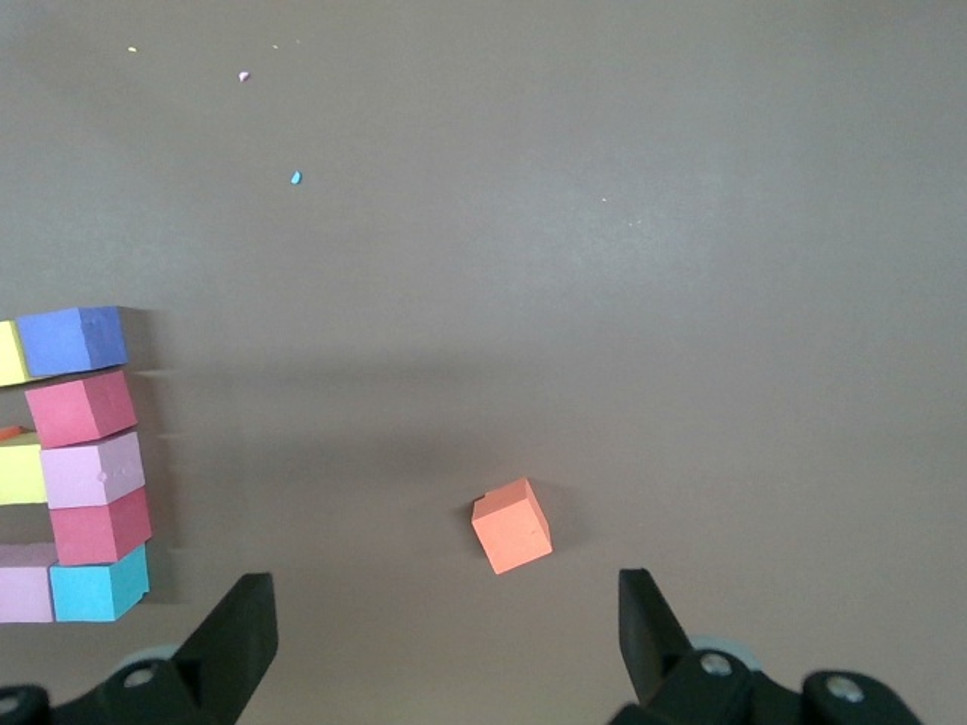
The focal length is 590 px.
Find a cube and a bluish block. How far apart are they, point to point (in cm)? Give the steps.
Cube: at (511, 529), depth: about 55.8 cm
Bluish block: at (79, 339), depth: about 54.9 cm
Offset in the image plane: about 44.8 cm
Depth offset = 55.8 - 54.9 = 0.9 cm
Total distance = sqrt(offset in the image plane^2 + depth offset^2) = sqrt(44.8^2 + 0.9^2) = 44.8 cm
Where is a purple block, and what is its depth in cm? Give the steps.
Location: (92, 475)
Edges: (87, 445), (99, 505)
Span in the image = sqrt((99 - 87)^2 + (505 - 445)^2) = 61 px
Real span: about 6.1 cm
Depth = focal length * real span / span in the image = 590 * 6.1 / 61 = 59.0 cm
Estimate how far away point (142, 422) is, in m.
0.621
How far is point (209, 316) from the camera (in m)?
0.603
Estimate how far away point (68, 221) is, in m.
0.595
